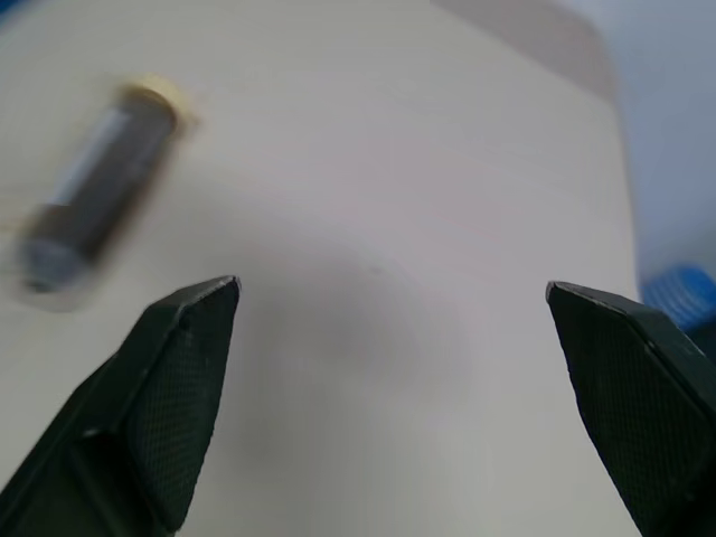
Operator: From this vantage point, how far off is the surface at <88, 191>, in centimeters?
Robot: around 17.1 cm
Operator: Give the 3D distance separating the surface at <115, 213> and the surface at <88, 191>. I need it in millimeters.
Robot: around 12 mm
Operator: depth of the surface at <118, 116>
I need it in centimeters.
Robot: around 20.0 cm
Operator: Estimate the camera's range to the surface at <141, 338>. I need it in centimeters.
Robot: around 6.7 cm
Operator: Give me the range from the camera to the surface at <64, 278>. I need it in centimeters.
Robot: around 15.8 cm
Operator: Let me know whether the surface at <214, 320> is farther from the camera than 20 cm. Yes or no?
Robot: no
